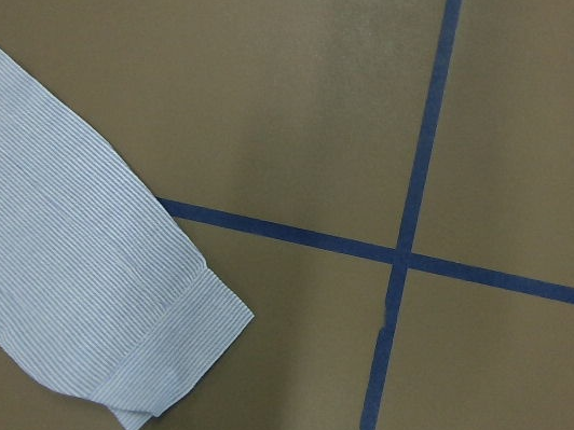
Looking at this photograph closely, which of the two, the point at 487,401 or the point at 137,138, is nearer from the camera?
the point at 487,401

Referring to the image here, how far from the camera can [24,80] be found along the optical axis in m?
0.34

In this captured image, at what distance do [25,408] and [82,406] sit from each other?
0.121 feet

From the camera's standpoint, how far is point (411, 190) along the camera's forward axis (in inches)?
12.46

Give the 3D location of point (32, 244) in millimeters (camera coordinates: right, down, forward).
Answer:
(-165, 19, 329)

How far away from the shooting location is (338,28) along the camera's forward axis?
326 millimetres

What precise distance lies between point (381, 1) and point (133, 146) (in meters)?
0.19

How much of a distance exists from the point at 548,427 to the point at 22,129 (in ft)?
1.26

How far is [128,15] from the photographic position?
1.102ft

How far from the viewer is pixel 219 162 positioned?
32.6 cm

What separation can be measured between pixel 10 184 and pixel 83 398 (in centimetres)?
14.6

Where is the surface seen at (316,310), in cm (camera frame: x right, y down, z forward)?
(1.9, 6.0, 31.5)

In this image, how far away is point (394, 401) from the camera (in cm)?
30.8

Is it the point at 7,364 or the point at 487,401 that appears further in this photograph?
the point at 7,364

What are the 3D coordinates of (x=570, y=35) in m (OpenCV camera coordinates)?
(0.185, -0.118, 0.317)

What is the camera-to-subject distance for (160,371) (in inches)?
12.40

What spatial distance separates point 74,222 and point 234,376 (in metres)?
0.14

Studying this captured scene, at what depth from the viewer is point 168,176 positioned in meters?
0.33

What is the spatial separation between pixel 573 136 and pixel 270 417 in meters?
0.26

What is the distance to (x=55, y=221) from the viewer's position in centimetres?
33.0
